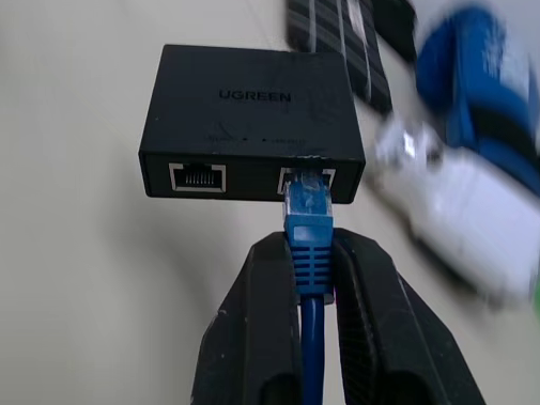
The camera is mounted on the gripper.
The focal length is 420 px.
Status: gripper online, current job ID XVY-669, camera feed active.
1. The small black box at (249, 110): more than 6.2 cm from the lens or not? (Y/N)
Y
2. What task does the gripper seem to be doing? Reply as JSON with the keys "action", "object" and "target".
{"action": "plugging in or unplugging", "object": "network cable", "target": "port on the UGREEN device"}
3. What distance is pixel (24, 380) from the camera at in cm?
12.4 cm
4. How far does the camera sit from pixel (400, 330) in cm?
6.4 cm
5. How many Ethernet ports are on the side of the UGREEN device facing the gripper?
There are two Ethernet ports on that side.
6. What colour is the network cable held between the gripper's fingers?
Blue
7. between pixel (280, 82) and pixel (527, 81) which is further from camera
pixel (527, 81)
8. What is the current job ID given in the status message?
The current job ID is XVY-669.
